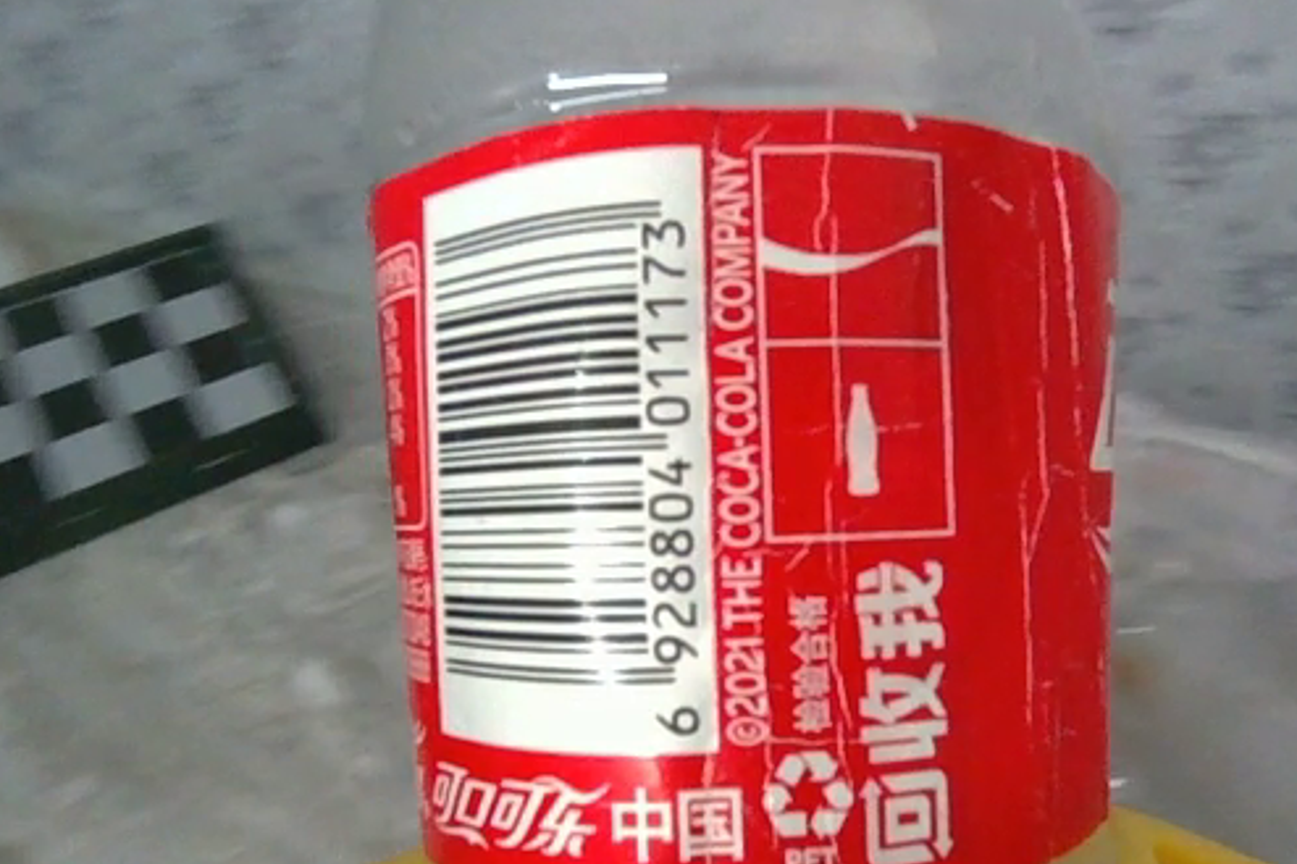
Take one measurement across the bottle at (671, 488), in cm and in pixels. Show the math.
True size: about 4.8 cm
Endpoints: (395, 488), (1109, 488)
Apparent size = 1109 - 395 = 714 px
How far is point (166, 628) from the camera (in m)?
0.542
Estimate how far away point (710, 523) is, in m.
0.059
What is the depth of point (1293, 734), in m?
0.337
